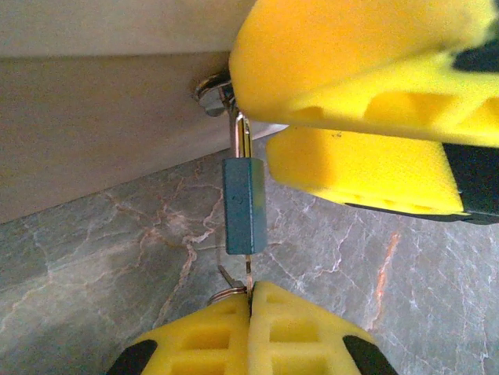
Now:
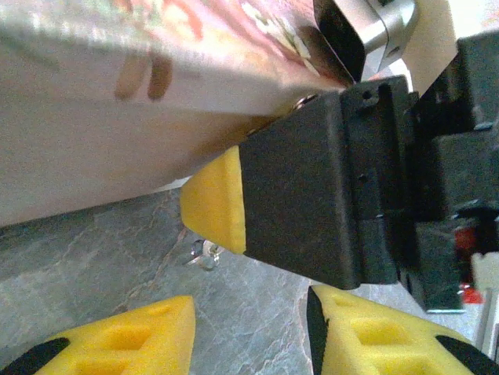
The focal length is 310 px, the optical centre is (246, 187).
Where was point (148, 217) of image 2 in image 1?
[133, 252]
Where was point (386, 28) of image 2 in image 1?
out of view
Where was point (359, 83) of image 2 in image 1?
moved
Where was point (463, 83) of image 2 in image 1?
moved
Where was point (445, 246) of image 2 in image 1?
out of view
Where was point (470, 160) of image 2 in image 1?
out of view
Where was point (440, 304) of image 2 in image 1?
moved
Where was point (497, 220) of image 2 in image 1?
out of view
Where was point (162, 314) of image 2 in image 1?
moved
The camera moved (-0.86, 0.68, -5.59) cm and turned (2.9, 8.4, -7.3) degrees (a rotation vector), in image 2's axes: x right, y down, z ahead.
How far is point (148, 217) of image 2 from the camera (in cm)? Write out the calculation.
Same point in image 1: (133, 252)
Lens distortion: small
Corrected for the turn = (133, 252) rotated by (-2.9, -8.4, 7.3) degrees = (67, 255)
Parallax in x = 67 − 148 = -81 px
Pixels from centre = 67 − 246 = -179 px
Depth = (focal length × move right − pixels from centre × move ahead) ÷ parallax = (310 × (-0.86) − (-179) × (-5.59)) ÷ (-81) = (-266.6 − 1000.61) ÷ (-81) = -1267.21 ÷ (-81) = 15.6 cm
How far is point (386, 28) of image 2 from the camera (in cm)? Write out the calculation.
Same point in image 1: out of view, so can't triangulate
Depth ≈ 10.8 cm
